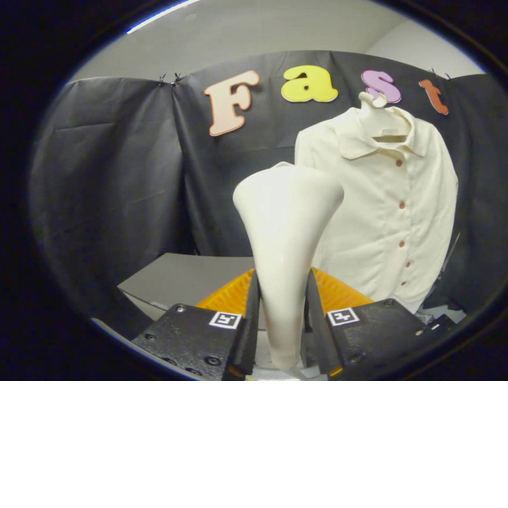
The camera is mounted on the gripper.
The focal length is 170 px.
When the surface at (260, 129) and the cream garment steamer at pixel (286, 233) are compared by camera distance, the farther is the surface at (260, 129).
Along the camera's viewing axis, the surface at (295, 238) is 117 mm out.
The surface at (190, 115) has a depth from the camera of 670 mm.
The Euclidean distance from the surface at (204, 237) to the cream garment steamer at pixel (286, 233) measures 667 mm.
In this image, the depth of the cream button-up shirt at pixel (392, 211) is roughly 259 mm.
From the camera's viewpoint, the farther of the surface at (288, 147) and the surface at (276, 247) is the surface at (288, 147).
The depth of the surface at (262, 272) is 117 mm.
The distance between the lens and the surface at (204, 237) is 709 mm.
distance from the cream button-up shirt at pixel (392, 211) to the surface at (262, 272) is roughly 301 mm
